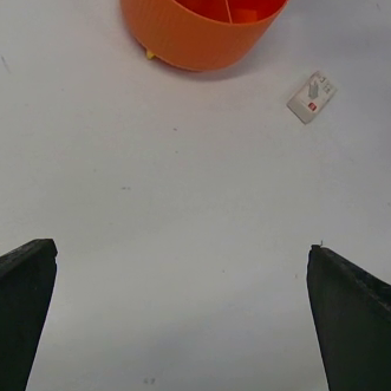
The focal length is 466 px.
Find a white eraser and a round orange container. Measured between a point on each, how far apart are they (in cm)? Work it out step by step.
White eraser: at (312, 96), depth ≈ 48.4 cm
Round orange container: at (187, 26), depth ≈ 38.2 cm
Difference in the image plane ≈ 13.3 cm
Depth difference = 48.4 − 38.2 = 10.2 cm
Distance = √(difference in the image plane² + depth difference²) = √(13.3² + 10.2²) = 16.8 cm
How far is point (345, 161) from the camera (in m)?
0.49
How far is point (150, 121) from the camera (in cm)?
43.2
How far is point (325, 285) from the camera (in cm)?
12.8
